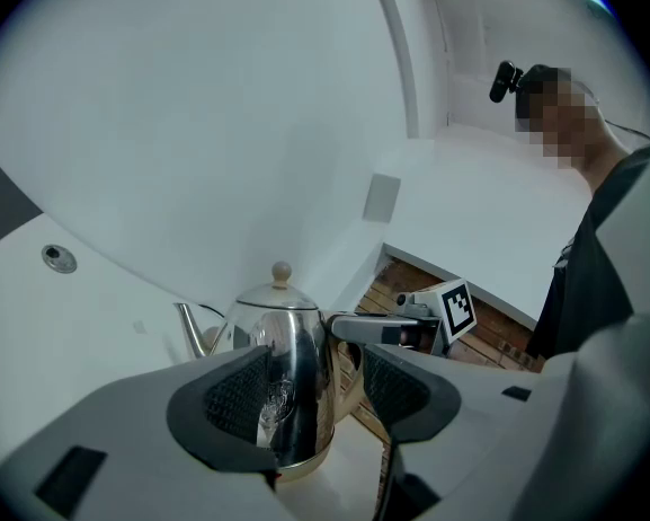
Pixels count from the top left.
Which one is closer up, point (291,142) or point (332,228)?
Point (291,142)
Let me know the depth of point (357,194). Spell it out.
Seventy-four centimetres
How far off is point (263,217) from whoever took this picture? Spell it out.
Forty-six centimetres
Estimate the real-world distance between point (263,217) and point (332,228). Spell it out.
Thirty-two centimetres
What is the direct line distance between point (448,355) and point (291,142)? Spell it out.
Fifty-six centimetres
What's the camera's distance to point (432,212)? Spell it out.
Seventy-nine centimetres
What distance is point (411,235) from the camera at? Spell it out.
Seventy-six centimetres
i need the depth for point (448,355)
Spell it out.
Seventeen centimetres
